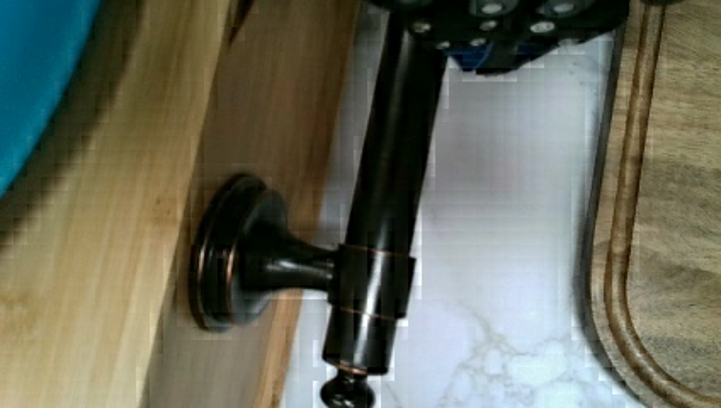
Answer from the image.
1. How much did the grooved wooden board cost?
I can't tell its price from the photo.
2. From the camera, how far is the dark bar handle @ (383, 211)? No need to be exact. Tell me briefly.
Somewhere near 16 cm.
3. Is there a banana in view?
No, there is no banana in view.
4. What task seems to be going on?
The gripper seems to be reaching for or grasping a dark bar handle fixed to a wooden panel.
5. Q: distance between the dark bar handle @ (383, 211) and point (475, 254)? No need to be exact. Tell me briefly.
Looks like 10 cm.
